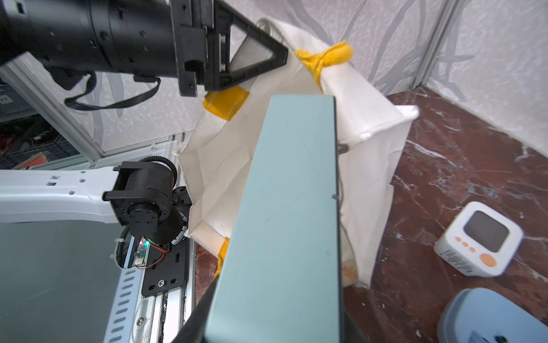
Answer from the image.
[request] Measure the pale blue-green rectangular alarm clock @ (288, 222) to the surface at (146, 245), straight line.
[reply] About 38.5 cm.
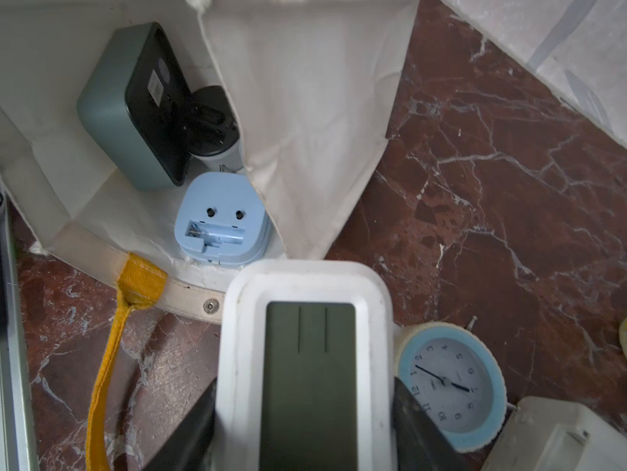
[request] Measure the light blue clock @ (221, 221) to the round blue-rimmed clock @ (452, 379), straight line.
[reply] About 23.8 cm.
